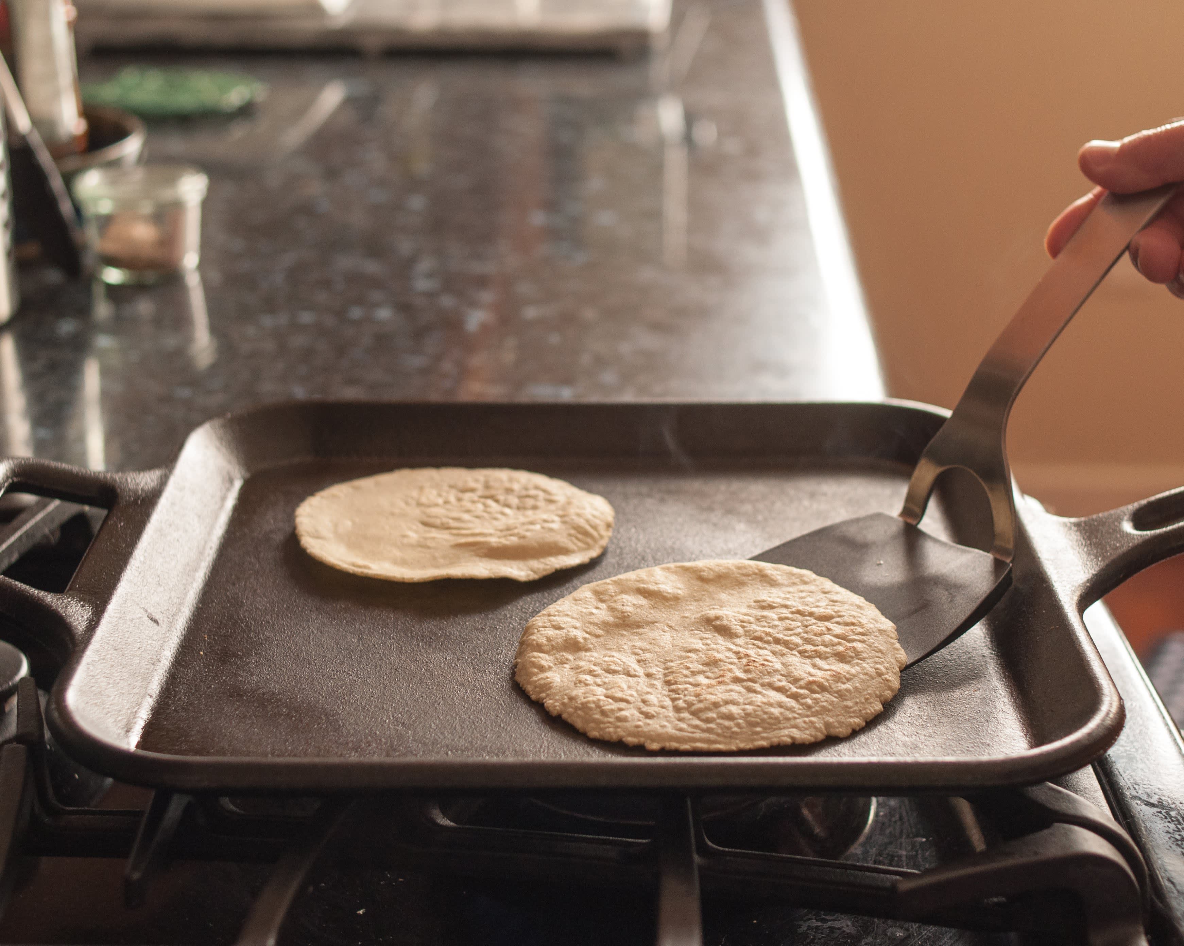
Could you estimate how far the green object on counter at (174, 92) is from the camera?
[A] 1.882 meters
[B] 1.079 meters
B

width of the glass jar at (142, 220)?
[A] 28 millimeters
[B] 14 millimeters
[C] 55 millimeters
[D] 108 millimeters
C

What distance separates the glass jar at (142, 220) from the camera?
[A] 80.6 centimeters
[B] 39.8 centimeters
A

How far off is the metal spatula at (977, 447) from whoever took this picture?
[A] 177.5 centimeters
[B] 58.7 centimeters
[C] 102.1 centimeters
B

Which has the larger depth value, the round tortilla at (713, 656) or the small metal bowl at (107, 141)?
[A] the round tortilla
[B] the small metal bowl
B

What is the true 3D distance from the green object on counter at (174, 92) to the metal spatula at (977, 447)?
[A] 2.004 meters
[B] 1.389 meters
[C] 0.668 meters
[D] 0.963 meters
C

